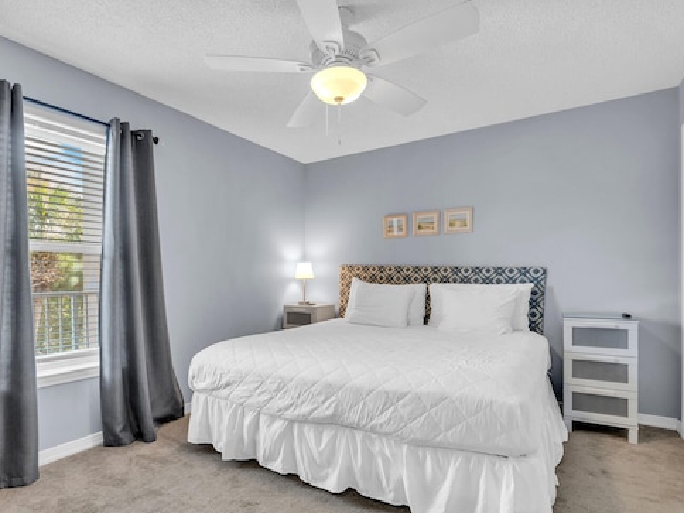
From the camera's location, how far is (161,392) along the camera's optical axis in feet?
10.3

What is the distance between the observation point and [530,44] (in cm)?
259

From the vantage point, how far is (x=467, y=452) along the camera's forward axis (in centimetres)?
179

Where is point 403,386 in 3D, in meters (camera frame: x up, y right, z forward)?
(-0.60, 0.28, 1.92)

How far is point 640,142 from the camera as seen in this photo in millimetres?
3334

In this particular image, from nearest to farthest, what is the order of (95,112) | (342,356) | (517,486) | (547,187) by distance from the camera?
(517,486) < (342,356) < (95,112) < (547,187)

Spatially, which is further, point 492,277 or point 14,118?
point 492,277

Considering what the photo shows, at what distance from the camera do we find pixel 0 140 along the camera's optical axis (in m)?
2.27

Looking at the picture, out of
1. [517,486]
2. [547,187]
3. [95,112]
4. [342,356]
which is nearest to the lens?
[517,486]

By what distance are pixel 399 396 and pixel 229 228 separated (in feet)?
8.45

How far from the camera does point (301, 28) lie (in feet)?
7.82

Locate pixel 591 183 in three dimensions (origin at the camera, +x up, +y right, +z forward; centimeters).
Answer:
(58, 198, 350)

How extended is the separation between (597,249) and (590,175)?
1.94 feet

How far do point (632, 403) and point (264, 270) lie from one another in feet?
10.7

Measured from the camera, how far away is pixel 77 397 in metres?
2.67

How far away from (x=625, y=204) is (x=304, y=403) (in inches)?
114

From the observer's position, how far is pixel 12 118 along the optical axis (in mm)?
2366

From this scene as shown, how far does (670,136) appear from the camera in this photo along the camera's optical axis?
128 inches

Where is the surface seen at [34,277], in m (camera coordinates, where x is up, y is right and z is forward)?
(-0.14, -1.97, 2.65)

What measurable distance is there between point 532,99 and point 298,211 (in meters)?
2.57

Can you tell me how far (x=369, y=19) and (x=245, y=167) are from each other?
7.16 ft

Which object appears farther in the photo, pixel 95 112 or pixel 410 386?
pixel 95 112

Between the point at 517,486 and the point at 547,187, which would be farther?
the point at 547,187
